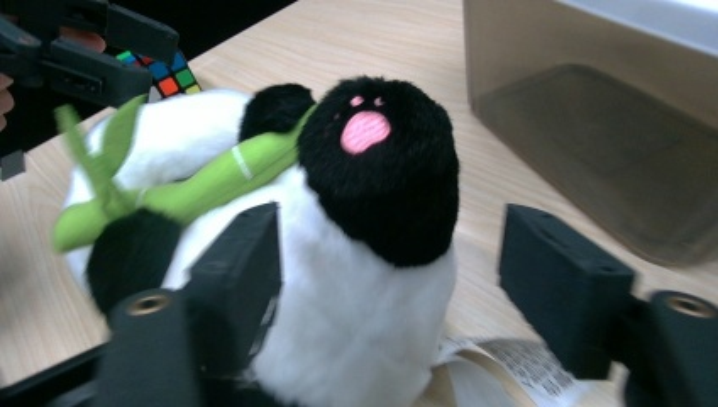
Now determine: the surface at column 674, row 85 or the surface at column 586, row 85, which is farther from the camera?
a) the surface at column 674, row 85
b) the surface at column 586, row 85
Answer: b
Estimate how far from the lens the surface at column 573, row 131 is.
a) 42.3 cm
b) 20.1 cm
Answer: b
Determine whether the surface at column 564, row 324 is positioned farther from the camera than the surface at column 544, row 178.
a) Yes
b) No
Answer: b
